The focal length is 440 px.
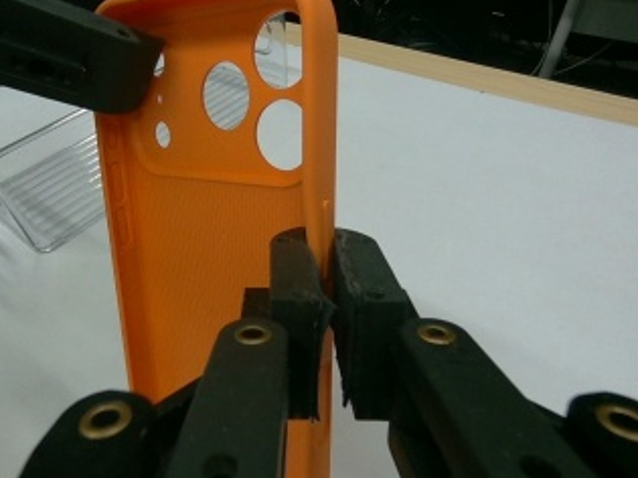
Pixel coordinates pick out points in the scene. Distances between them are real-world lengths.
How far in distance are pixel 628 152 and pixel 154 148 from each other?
0.346 metres

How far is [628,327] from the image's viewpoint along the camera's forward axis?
0.229m

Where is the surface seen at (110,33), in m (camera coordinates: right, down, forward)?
(-0.049, -0.049, 0.100)

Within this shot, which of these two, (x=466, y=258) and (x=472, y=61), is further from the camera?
(x=472, y=61)

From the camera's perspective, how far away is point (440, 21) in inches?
70.37

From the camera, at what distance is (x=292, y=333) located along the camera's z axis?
71 mm

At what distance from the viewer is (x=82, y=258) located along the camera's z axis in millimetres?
257

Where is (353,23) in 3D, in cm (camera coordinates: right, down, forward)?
(13.2, -84.1, 172.6)

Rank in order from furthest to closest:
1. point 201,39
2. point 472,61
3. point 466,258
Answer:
point 472,61
point 466,258
point 201,39

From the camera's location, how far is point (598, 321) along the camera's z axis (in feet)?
0.760

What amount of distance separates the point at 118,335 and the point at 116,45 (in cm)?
16.3

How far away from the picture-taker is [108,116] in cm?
10.5

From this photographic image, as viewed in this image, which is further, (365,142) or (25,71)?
(365,142)

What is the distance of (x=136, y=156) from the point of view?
114 mm

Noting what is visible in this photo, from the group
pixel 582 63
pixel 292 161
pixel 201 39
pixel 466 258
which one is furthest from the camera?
pixel 582 63

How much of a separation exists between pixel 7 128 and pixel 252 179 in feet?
0.835

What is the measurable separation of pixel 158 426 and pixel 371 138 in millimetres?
311

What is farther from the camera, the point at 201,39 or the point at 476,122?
the point at 476,122

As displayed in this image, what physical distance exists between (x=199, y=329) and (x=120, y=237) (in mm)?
34

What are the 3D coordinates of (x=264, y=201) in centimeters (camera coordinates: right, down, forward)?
(-1.2, -0.8, 9.5)

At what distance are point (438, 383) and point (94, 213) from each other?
279 mm

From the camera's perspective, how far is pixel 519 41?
175.1 centimetres

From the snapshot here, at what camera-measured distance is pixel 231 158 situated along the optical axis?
0.096 metres
